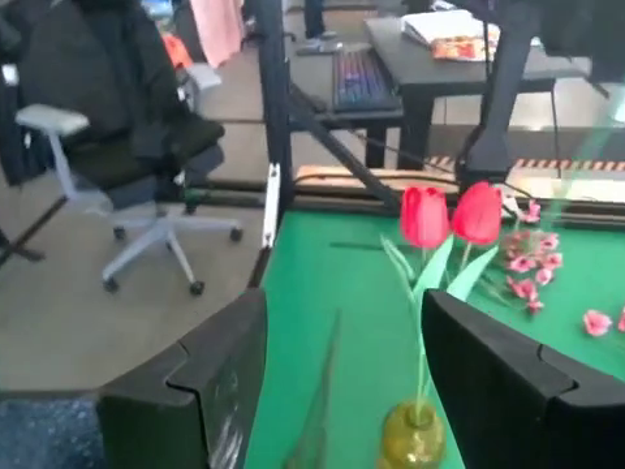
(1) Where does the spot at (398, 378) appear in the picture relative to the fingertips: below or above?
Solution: Below.
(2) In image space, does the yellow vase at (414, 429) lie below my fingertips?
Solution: Yes.
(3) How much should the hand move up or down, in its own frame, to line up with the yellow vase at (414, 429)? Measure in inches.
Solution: Down: 9.6 inches.
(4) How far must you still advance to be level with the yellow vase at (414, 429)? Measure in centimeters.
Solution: About 20.1 centimeters.
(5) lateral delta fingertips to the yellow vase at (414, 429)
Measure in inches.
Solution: Right: 3.5 inches.
